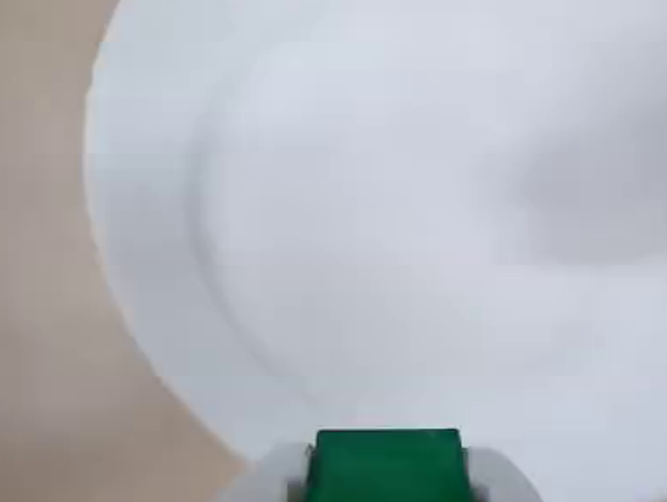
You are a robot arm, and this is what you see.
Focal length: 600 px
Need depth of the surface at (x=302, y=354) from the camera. 21.0 centimeters
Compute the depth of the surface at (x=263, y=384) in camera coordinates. 21.4 centimeters
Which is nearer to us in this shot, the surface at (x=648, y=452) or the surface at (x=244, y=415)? the surface at (x=648, y=452)
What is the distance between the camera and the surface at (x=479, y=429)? 20.1 centimeters
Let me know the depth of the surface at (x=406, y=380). 20.3 centimeters
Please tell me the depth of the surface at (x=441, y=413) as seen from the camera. 20.3 centimeters
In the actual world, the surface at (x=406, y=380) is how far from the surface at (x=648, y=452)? 7.5 centimeters
